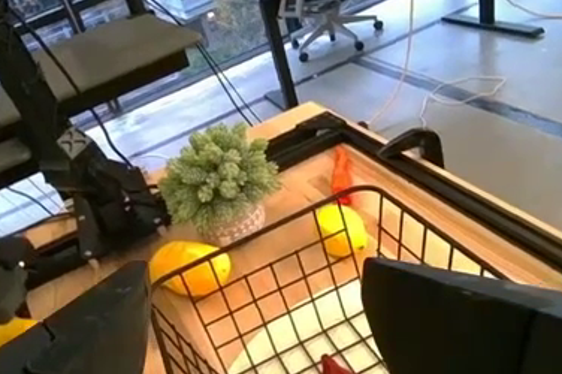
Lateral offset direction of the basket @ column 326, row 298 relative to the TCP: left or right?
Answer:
Measured against the claw, the basket @ column 326, row 298 lies right.
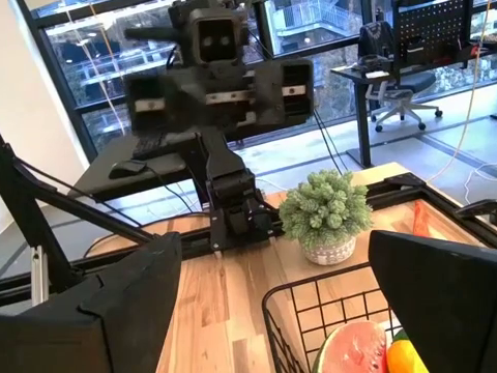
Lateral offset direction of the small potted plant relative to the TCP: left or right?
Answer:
Measured against the claw, the small potted plant lies right.
